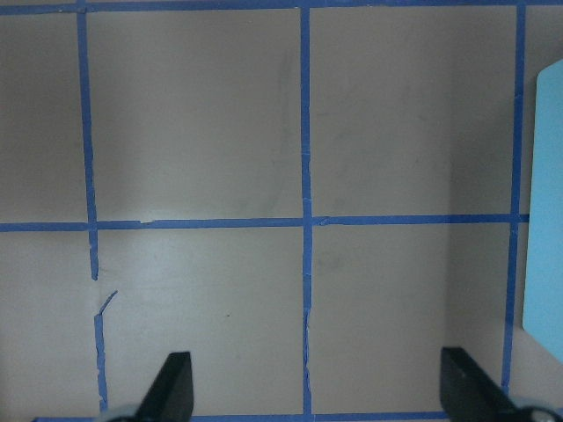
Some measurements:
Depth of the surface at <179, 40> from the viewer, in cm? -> Somewhere near 44.3 cm.
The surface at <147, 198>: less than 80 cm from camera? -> yes
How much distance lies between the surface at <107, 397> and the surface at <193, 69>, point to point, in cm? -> ~40.2 cm
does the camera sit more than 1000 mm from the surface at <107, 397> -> no
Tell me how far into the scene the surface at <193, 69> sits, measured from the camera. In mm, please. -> Roughly 446 mm from the viewpoint.
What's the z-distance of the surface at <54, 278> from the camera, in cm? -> Somewhere near 47.3 cm.
